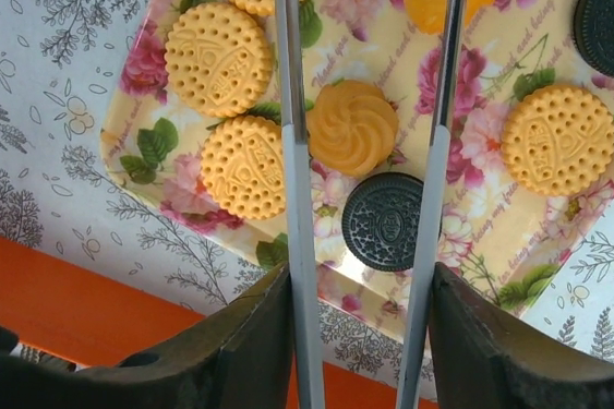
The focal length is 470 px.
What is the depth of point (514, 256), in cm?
23.0
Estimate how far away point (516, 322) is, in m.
0.094
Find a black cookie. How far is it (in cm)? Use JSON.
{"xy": [383, 221], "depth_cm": 21.5}
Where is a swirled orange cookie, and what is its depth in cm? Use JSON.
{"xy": [352, 125], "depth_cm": 20.3}
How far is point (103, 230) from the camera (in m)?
0.245
